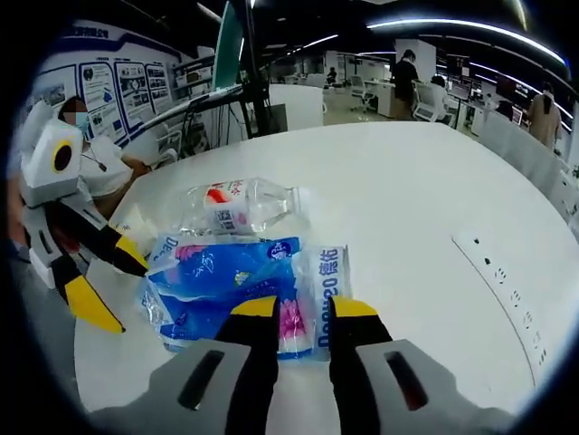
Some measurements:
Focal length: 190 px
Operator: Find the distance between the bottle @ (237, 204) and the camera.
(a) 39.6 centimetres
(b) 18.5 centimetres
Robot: (b) 18.5 centimetres
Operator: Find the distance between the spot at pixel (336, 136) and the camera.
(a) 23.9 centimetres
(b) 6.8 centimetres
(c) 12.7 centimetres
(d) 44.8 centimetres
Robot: (d) 44.8 centimetres
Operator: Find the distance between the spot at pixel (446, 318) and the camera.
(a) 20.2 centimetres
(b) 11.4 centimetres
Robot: (b) 11.4 centimetres
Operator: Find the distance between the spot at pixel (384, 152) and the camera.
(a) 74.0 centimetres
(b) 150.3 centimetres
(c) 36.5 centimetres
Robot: (c) 36.5 centimetres
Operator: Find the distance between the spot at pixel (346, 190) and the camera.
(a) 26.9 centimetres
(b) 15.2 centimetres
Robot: (a) 26.9 centimetres
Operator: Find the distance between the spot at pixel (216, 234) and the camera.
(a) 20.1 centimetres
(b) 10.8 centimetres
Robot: (a) 20.1 centimetres
